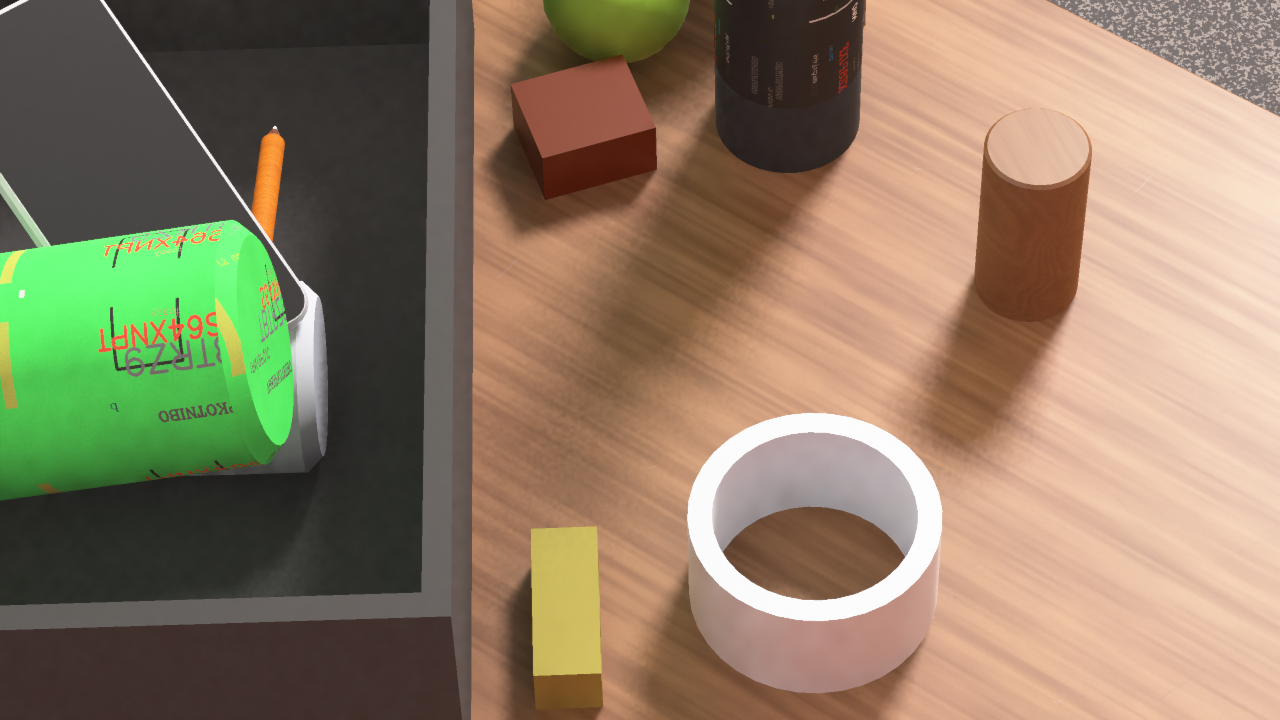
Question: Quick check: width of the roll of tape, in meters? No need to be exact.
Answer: 0.1 m

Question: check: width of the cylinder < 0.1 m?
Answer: Yep

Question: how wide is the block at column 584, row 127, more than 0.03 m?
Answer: Yep

